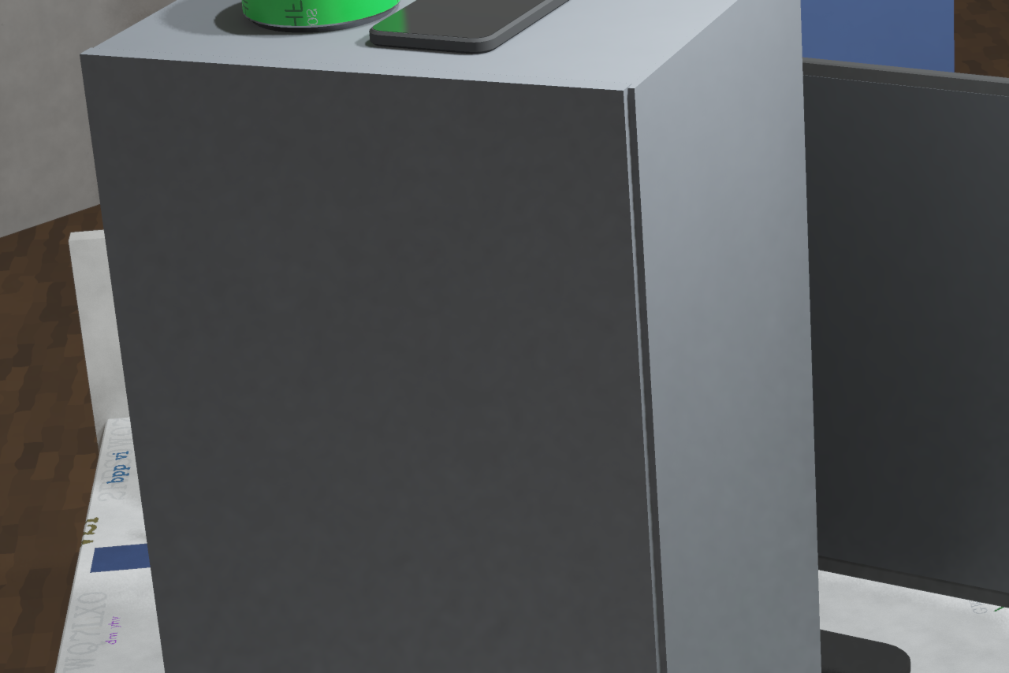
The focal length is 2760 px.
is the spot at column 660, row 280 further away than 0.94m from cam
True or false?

true

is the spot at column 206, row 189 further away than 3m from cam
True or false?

false

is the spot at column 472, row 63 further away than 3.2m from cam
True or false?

false

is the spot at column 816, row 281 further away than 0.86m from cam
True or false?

true

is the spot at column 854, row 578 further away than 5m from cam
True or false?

false

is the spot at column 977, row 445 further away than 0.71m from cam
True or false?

true

